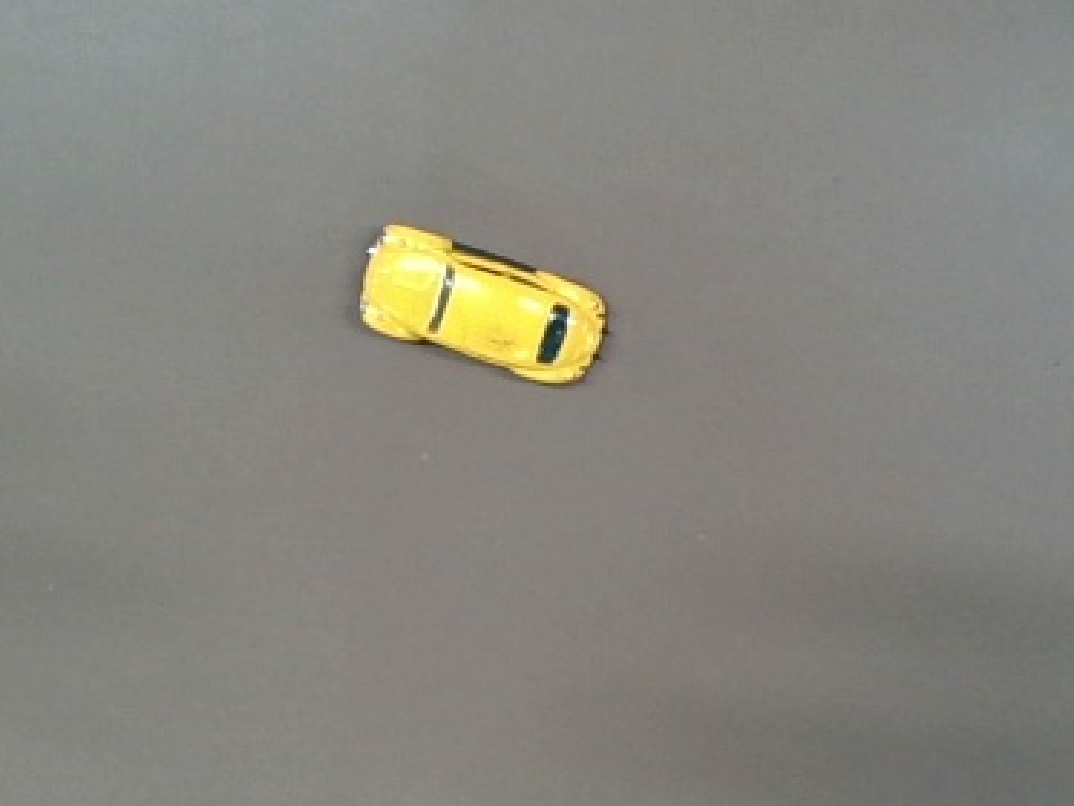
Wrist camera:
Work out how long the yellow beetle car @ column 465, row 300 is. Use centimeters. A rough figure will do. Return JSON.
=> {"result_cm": 11}
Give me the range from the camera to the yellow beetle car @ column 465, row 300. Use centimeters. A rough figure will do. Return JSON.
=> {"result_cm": 47}
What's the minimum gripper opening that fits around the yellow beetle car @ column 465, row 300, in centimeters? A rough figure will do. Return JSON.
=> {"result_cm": 4}
